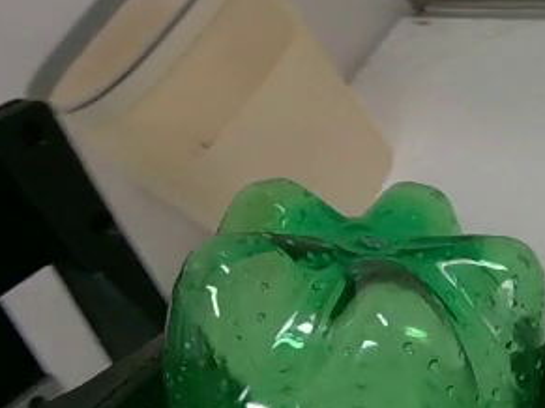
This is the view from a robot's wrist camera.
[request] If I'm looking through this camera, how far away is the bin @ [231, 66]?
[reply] 68 centimeters.
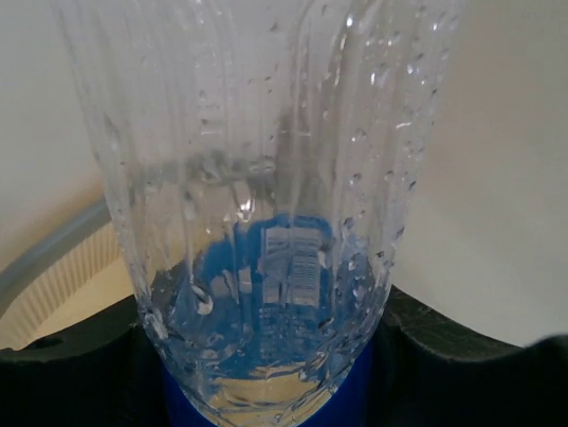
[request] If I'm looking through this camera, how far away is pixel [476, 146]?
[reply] 47 centimeters.
